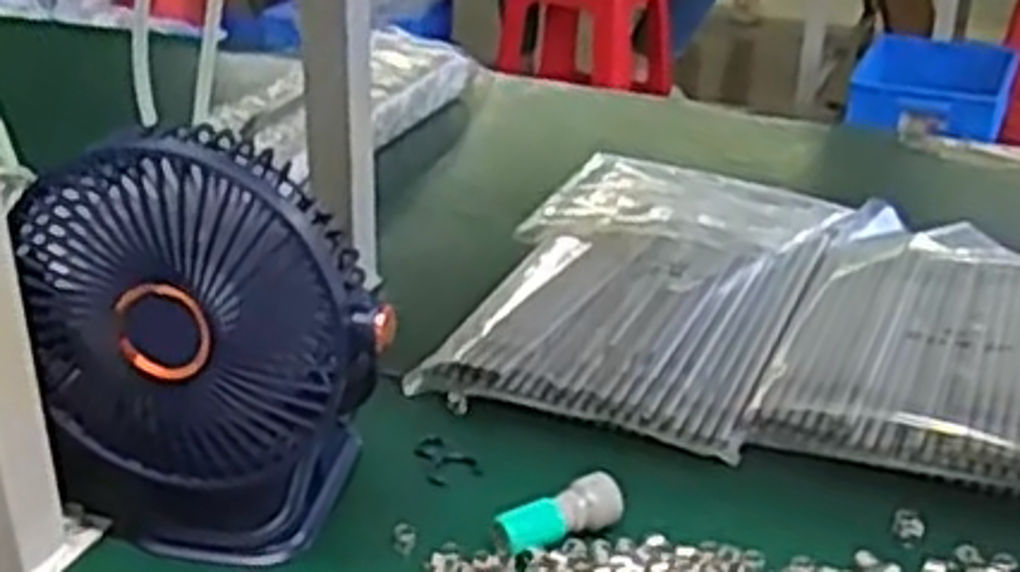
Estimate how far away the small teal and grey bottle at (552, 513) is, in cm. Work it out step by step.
Edge pixels: (499, 545), (621, 488)
True size ≈ 6.2 cm
Apparent size = √((621 - 499)² + (545 - 488)²) = 135 px
Focal length ≈ 1410 px
Depth = focal length · true size / apparent size = 1410 · 6.2 / 135 = 64.8 cm
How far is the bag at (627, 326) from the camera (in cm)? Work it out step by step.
Edge pixels: (402, 385), (855, 213)
True size ≈ 29.5 cm
Apparent size = √((855 - 402)² + (385 - 213)²) = 485 px
Depth = focal length · true size / apparent size = 1410 · 29.5 / 485 = 85.8 cm
